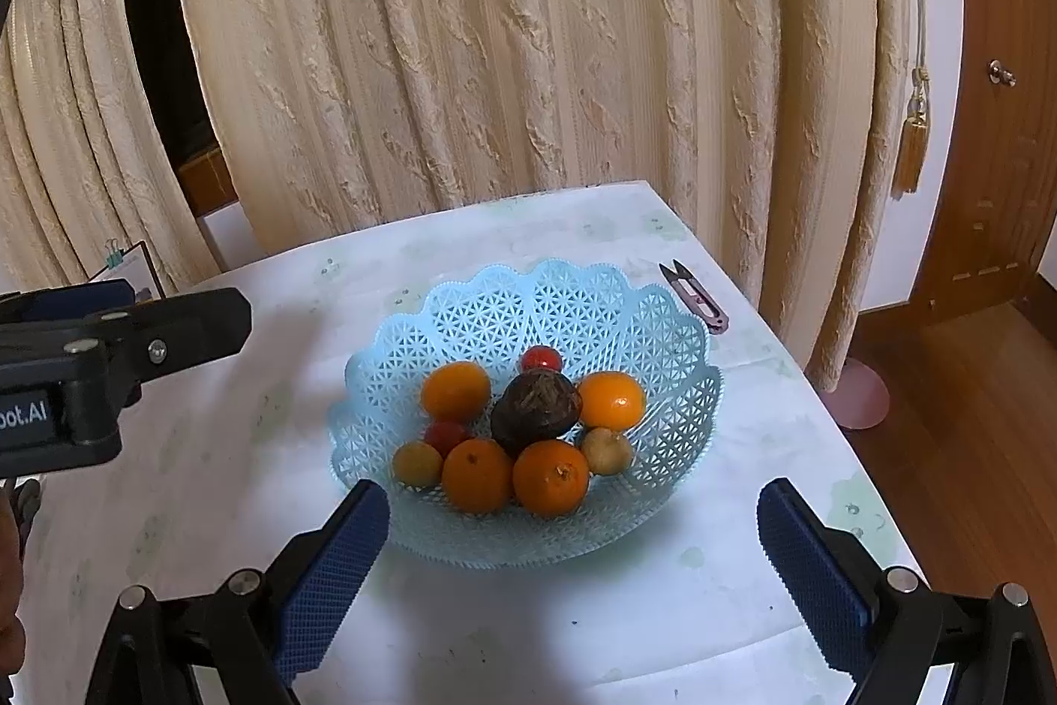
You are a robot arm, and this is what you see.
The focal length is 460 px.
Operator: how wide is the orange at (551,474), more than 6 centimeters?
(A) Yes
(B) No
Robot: B
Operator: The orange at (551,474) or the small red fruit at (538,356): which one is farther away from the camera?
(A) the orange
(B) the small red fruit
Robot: B
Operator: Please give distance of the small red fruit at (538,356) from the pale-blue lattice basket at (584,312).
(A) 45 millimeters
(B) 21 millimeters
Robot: A
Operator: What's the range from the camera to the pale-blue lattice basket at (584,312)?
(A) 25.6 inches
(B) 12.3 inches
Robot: B
